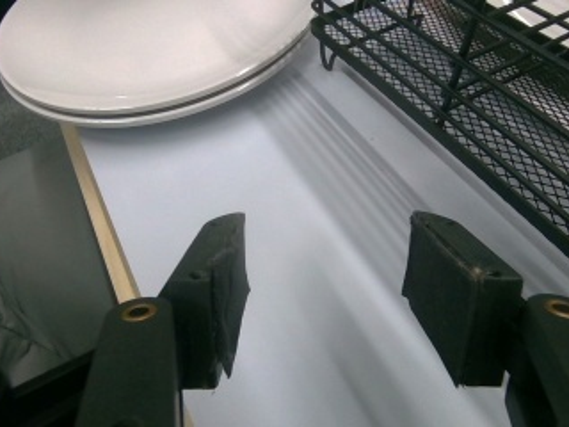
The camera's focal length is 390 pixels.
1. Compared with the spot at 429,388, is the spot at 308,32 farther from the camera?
yes
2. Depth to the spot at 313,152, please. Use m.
0.190 m
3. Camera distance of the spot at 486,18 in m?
0.108 m
